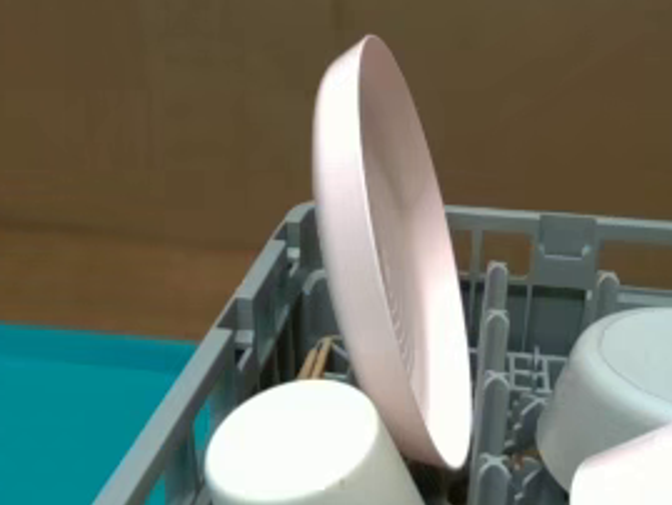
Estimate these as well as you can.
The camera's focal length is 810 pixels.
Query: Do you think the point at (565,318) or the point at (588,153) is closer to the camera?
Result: The point at (565,318).
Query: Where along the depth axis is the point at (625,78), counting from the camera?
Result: Roughly 0.552 metres.
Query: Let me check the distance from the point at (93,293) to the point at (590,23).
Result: Roughly 0.390 metres.
